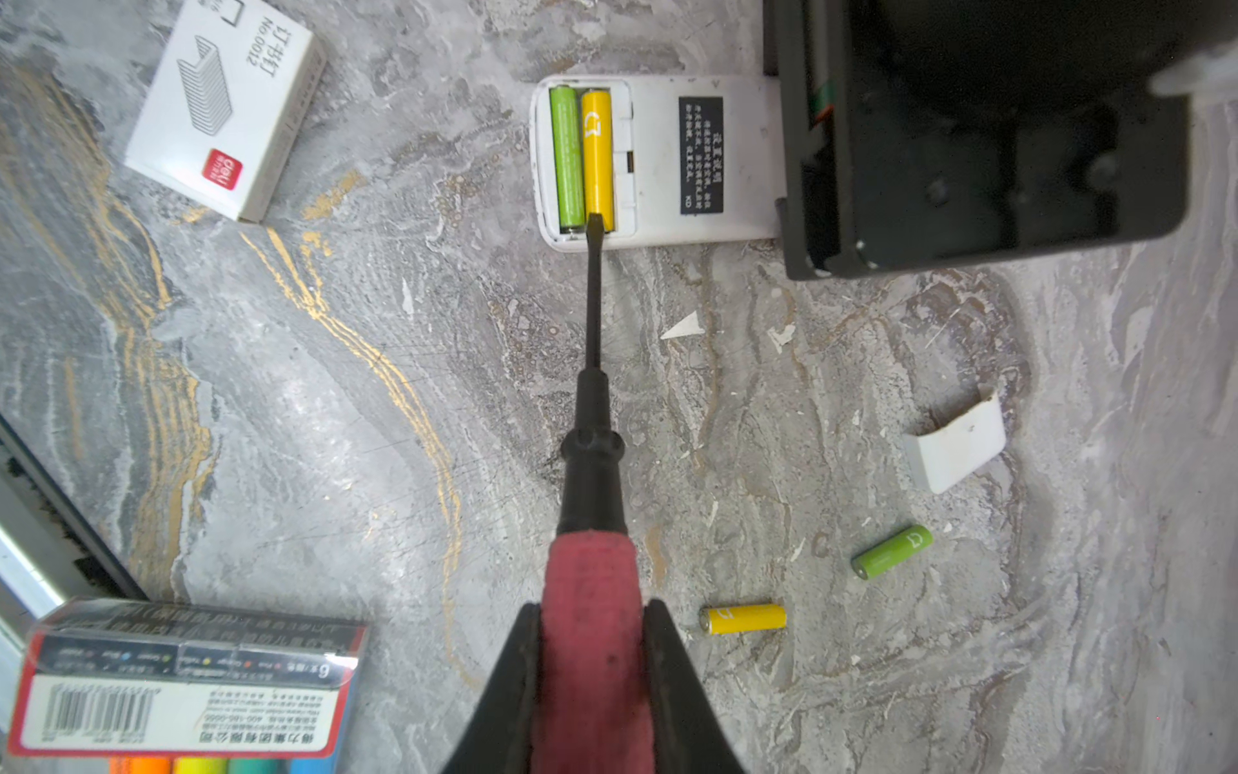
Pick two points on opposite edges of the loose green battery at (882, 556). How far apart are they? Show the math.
Real size ≈ 4.6 cm
Edge pixels: (856, 572), (930, 530)
Apparent size = √((930 − 856)² + (572 − 530)²) = 85 px
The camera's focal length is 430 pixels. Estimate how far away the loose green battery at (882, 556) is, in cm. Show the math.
Distance from the camera = focal length × real size / apparent size = 430 × 4.6 / 85 = 23.3 cm
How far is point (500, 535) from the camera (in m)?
0.180
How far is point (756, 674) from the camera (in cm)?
22.5
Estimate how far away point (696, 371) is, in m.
0.191
